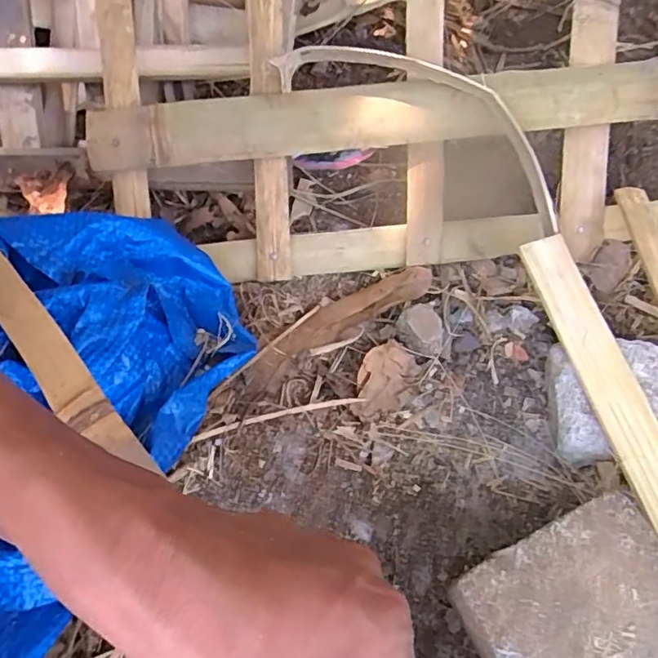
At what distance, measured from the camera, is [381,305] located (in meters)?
0.396

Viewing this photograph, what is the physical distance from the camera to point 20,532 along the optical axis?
16.2cm

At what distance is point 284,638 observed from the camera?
170 millimetres

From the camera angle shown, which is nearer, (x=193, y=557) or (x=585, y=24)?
(x=193, y=557)

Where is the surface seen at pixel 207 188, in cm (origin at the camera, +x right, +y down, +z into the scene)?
(-9.8, -11.4, 44.3)

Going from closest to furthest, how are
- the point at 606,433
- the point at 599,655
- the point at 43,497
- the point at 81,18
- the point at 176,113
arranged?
the point at 43,497, the point at 599,655, the point at 606,433, the point at 176,113, the point at 81,18

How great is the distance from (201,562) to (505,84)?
0.351 metres

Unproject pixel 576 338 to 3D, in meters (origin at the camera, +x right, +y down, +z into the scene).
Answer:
(0.152, 0.006, 0.334)

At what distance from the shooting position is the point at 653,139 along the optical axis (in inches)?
18.35

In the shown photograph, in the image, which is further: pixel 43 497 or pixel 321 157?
pixel 321 157

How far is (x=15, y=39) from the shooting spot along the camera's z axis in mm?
432

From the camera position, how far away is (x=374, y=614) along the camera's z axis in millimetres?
189

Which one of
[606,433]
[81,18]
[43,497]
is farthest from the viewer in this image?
[81,18]

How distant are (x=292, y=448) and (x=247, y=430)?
0.032m

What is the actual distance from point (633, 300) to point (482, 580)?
0.238 m

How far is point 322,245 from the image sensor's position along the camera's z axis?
409 mm

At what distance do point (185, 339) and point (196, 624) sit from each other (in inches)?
8.55

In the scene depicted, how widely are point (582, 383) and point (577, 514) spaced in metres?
0.087

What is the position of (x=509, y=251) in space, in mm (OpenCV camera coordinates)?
(136, -58, 414)

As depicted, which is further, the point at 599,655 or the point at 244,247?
the point at 244,247

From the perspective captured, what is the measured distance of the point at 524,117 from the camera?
37.6 cm

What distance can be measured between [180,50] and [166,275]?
18.8 cm

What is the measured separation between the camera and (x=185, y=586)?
0.165 meters
